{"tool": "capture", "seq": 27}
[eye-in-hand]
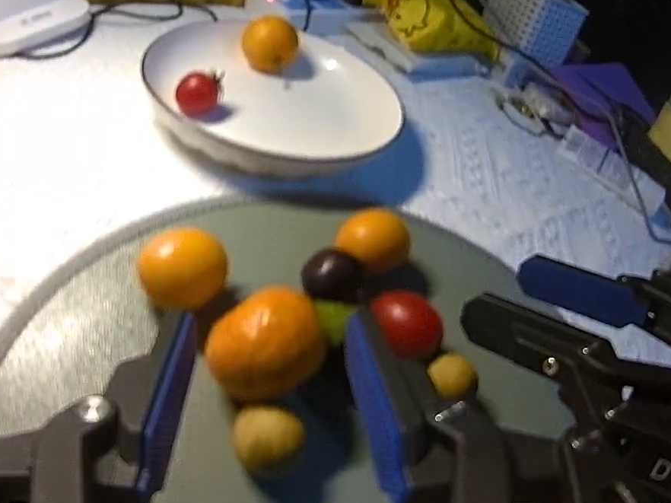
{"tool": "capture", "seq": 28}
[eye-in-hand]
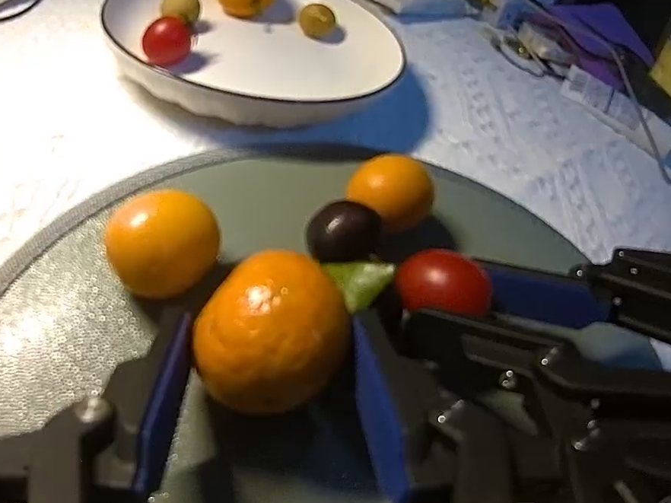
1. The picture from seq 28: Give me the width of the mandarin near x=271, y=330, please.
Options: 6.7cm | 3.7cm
3.7cm
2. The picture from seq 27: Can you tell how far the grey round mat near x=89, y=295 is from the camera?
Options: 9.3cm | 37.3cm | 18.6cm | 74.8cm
18.6cm
